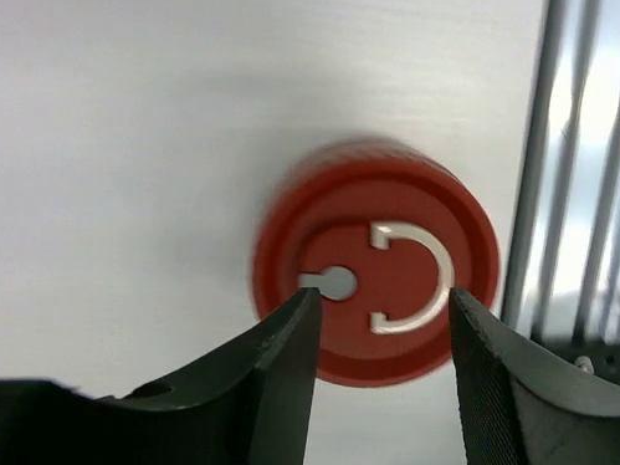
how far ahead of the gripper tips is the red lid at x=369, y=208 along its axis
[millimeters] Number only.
66

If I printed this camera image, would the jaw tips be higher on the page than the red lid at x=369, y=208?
no

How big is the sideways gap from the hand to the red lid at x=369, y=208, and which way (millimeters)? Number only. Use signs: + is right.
-5

